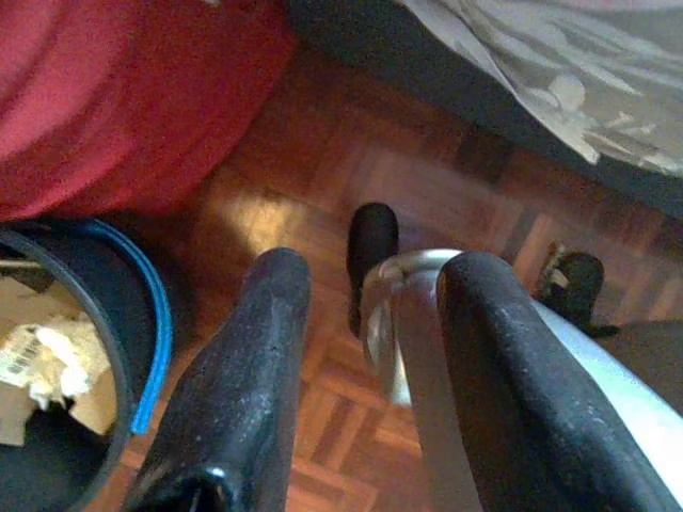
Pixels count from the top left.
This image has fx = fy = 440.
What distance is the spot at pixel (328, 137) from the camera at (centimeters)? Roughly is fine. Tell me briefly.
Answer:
The estimated depth of the spot at pixel (328, 137) from the camera is 60 centimeters.
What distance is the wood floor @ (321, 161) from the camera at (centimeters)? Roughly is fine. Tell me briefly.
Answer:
The estimated depth of the wood floor @ (321, 161) from the camera is 61 centimeters.
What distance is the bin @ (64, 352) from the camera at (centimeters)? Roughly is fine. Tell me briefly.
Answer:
The estimated depth of the bin @ (64, 352) from the camera is 41 centimeters.
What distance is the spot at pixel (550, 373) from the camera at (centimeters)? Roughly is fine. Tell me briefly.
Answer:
The estimated depth of the spot at pixel (550, 373) from the camera is 6 centimeters.
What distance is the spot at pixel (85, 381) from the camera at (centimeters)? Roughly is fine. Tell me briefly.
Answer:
The estimated depth of the spot at pixel (85, 381) from the camera is 41 centimeters.
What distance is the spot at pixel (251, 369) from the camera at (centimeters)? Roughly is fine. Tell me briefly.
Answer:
The estimated depth of the spot at pixel (251, 369) from the camera is 6 centimeters.
